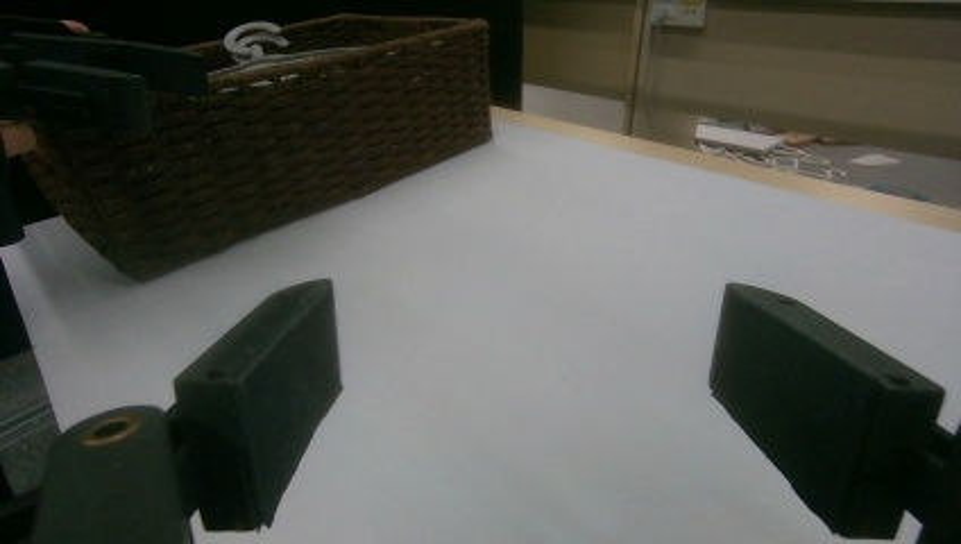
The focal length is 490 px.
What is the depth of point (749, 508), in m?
0.19
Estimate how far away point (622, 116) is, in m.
2.04
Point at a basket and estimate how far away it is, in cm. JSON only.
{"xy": [309, 130], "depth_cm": 40.0}
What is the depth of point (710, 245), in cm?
35.4
